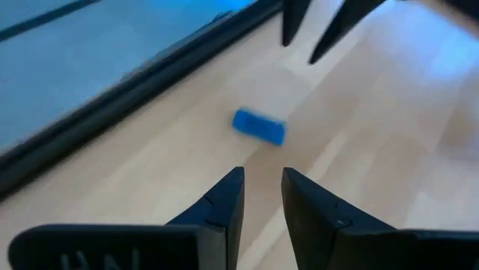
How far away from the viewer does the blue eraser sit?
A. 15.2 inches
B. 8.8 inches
B. 8.8 inches
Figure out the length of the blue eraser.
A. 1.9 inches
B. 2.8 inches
A. 1.9 inches
